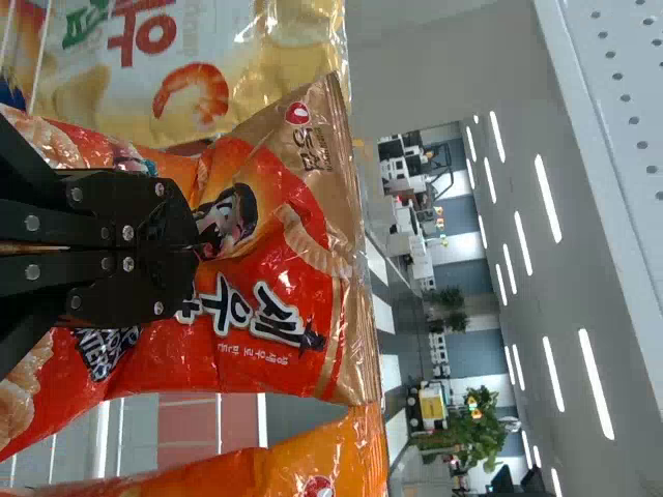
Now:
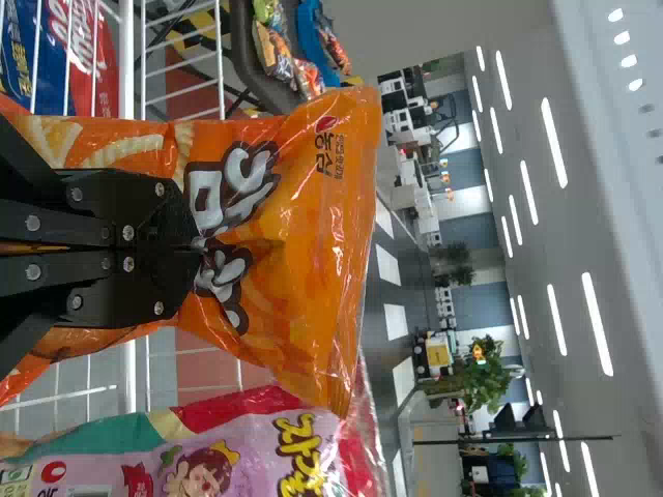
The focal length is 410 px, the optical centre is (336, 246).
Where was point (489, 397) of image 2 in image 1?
[485, 453]
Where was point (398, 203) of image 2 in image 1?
[393, 250]
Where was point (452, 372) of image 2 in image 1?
[446, 426]
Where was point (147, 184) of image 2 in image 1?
on the gripper
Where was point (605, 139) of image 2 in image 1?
out of view
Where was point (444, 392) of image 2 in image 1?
[439, 448]
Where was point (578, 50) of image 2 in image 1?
[649, 322]
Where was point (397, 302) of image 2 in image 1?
[391, 352]
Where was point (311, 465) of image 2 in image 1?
out of view
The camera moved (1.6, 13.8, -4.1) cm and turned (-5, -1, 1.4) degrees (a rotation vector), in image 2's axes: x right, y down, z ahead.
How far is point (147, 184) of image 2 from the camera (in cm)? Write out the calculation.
Same point in image 1: it moves with the camera, so can't triangulate
Depth ≈ 13.5 cm
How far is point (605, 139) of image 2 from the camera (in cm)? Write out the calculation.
Same point in image 1: out of view, so can't triangulate
Depth ≈ 23.6 cm
